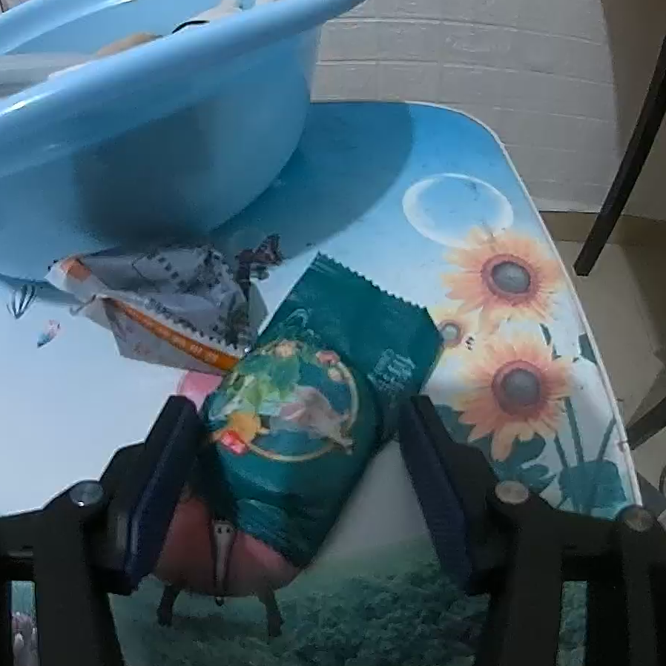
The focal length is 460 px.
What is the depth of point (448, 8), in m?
0.572
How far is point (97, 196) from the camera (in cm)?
12.7
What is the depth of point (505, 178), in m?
0.199
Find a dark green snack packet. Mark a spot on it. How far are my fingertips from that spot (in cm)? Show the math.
Where the fingertips would meet: pixel (302, 411), depth: about 12.9 cm
Dark green snack packet: pixel (294, 420), depth: about 12.0 cm
Forward = object depth - fingertip depth = 12.0 - 12.9 = -0.9 cm
Right of the fingertips: about -0.2 cm
Down from the fingertips: about 0.0 cm
Distance = sqrt(forward^2 + right^2 + down^2) = sqrt((-0.9)^2 + (-0.2)^2 + 0.0^2) = 0.9 cm
